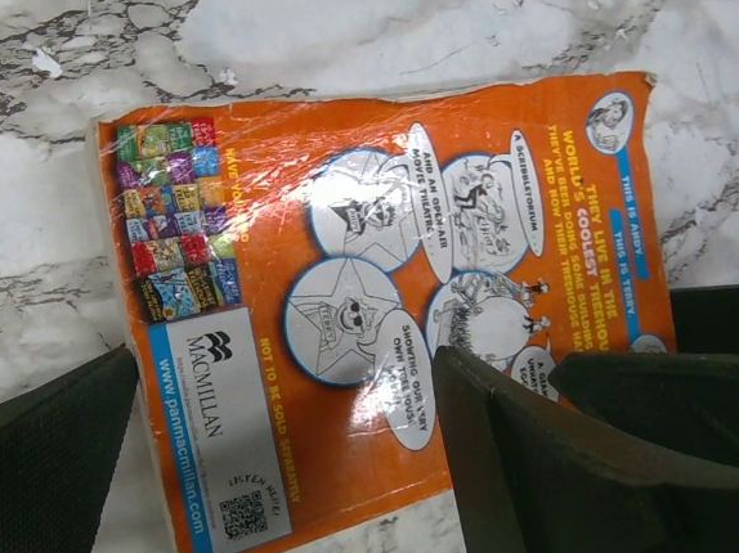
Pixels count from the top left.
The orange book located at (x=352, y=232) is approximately 12 cm in width.
